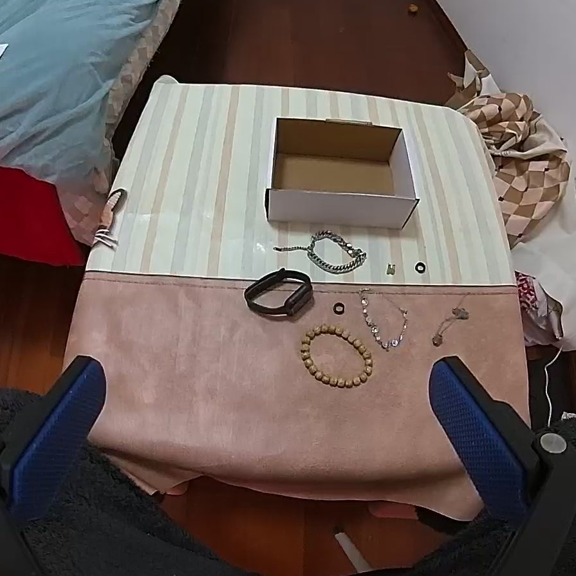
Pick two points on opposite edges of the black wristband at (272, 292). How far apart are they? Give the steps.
Actual span ≈ 7.7 cm
Edges: (244, 292), (312, 292)
Span in the image = 312 − 244 = 68 px
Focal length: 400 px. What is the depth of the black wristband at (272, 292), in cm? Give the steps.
Distance from the camera = focal length × actual span ÷ span in the image = 400 × 7.7 ÷ 68 = 45.3 cm
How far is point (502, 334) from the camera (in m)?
0.430
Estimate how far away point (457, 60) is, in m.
1.427
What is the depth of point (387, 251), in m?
0.487
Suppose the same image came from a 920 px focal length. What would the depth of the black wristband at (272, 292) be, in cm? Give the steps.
Distance from the camera = focal length × actual span ÷ span in the image = 920 × 7.7 ÷ 68 = 104.2 cm
